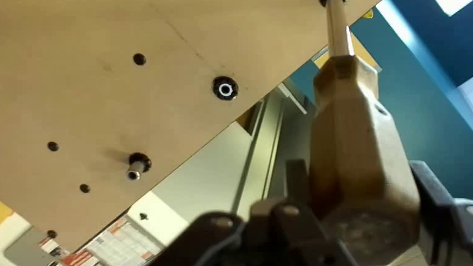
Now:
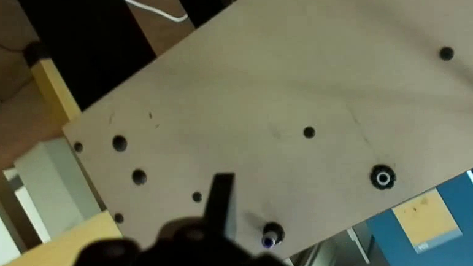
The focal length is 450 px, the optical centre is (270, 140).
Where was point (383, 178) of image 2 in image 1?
[225, 89]
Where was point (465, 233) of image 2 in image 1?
[383, 68]
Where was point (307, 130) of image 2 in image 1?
[136, 57]
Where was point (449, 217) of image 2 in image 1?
[366, 57]
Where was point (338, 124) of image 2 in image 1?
[165, 45]
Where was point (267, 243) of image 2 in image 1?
[132, 175]
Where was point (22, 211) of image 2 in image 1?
out of view
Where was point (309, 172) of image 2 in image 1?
[154, 99]
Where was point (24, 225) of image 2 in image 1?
out of view
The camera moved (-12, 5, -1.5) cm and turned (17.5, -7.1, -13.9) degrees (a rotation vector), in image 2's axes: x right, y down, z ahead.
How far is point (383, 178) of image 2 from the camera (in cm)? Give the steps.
In image 1: (225, 89)
Lens distortion: small
Corrected for the turn = (225, 89) rotated by (-17.5, 7.1, 13.9) degrees = (277, 224)
Disparity in x = 277 − 383 = -106 px
Pixels from centre = 277 − 270 = 7 px
Depth = (focal length × move right − pixels from centre × move ahead) / disparity = (450 × (-12) − 7 × (-1.5)) / (-106) = (-5400 − (-10.5)) / (-106) = -5389.5 / (-106) = 50.8 cm
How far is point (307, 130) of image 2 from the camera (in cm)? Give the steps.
In image 1: (136, 57)
Lens distortion: small
Corrected for the turn = (136, 57) rotated by (-17.5, 7.1, 13.9) degrees = (203, 173)
Disparity in x = 203 − 307 = -104 px
Pixels from centre = 203 − 270 = -67 px
Depth = (focal length × move right − pixels from centre × move ahead) / disparity = (450 × (-12) − (-67) × (-1.5)) / (-104) = (-5400 − 100.5) / (-104) = -5500.5 / (-104) = 52.9 cm
